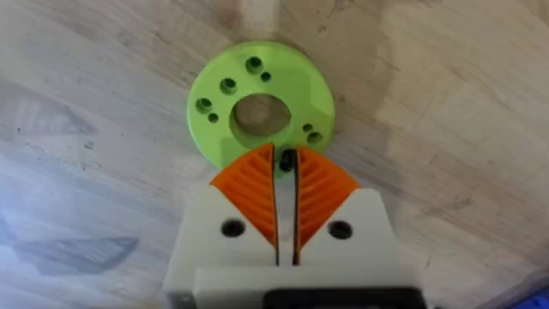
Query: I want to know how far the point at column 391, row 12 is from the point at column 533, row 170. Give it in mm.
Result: 162 mm
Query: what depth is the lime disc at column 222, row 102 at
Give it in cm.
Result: 18.2 cm
